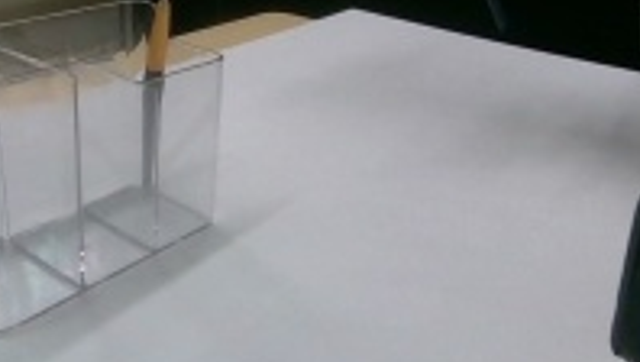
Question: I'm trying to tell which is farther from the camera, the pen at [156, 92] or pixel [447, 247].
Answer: pixel [447, 247]

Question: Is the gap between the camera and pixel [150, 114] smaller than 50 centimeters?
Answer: yep

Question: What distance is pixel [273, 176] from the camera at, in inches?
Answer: 15.8 inches

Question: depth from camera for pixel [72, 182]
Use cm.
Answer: 25.6 centimeters

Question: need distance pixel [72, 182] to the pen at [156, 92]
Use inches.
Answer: 2.0 inches

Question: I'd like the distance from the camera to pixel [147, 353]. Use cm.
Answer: 25.8 centimeters

